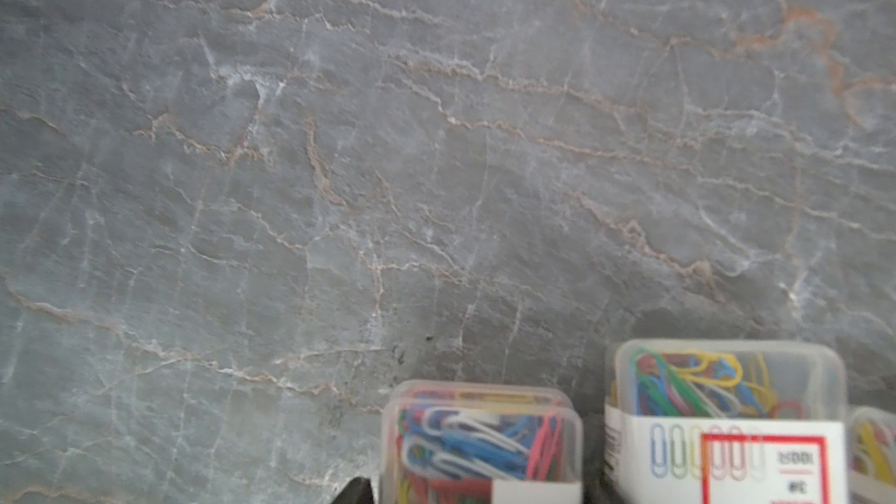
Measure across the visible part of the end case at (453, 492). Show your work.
Real span ≈ 4.7 cm
Opposite edges: (379, 492), (582, 494)
Span in the image = √((582 − 379)² + (494 − 492)²) = 203 px
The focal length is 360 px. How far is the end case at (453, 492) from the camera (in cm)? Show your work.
Depth = focal length × real span / span in the image = 360 × 4.7 / 203 = 8.3 cm
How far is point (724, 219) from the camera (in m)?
0.11
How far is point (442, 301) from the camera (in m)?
0.12
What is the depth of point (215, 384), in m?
0.12
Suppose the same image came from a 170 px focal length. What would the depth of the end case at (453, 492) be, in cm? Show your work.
Depth = focal length × real span / span in the image = 170 × 4.7 / 203 = 3.9 cm
